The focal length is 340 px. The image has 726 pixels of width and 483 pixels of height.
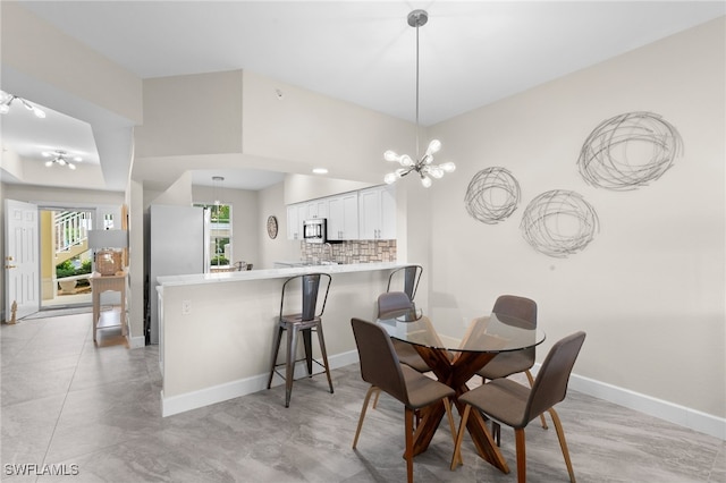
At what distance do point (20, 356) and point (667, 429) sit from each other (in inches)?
252

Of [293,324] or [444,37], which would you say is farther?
[293,324]

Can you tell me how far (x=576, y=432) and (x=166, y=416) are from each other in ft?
9.96

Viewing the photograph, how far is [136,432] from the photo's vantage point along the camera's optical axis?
2391 mm

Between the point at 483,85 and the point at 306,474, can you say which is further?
the point at 483,85

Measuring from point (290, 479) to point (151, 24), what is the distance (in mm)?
3023

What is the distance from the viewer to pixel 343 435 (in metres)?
2.35

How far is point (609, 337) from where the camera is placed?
2.85m

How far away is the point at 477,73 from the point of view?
3.01 metres

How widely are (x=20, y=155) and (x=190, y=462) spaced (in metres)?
6.65

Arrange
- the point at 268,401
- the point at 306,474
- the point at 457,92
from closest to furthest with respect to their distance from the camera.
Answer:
the point at 306,474, the point at 268,401, the point at 457,92

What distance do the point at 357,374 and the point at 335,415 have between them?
846mm

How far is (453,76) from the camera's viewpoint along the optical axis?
307 cm

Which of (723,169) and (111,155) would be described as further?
(111,155)

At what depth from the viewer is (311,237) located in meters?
6.34

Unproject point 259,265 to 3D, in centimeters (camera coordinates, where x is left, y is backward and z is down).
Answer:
(280, -910, 66)

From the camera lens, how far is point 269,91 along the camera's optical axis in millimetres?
3062

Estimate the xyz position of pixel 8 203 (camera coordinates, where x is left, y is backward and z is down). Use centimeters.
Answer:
(590, -562, -63)

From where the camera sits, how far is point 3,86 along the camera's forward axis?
229 centimetres

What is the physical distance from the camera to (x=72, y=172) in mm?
6387

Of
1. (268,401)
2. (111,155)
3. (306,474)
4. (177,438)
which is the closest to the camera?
(306,474)

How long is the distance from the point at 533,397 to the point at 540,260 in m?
1.99

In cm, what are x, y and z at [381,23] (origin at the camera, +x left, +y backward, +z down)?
(-13, -232, -150)
